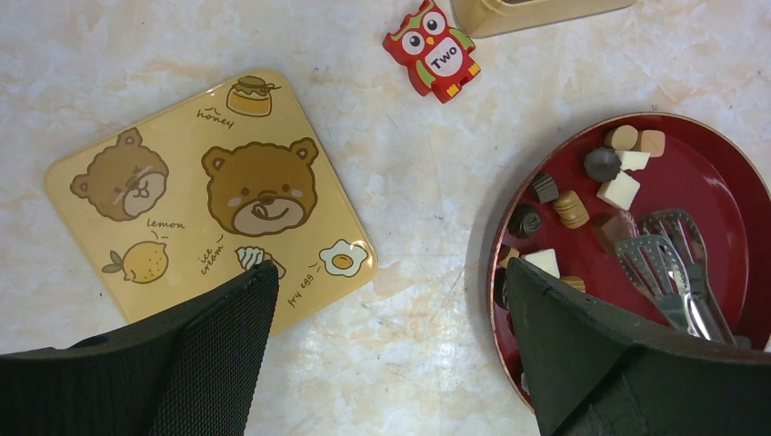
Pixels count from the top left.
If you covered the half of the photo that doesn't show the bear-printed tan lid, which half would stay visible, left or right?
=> Left
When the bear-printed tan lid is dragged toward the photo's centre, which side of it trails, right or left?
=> Left
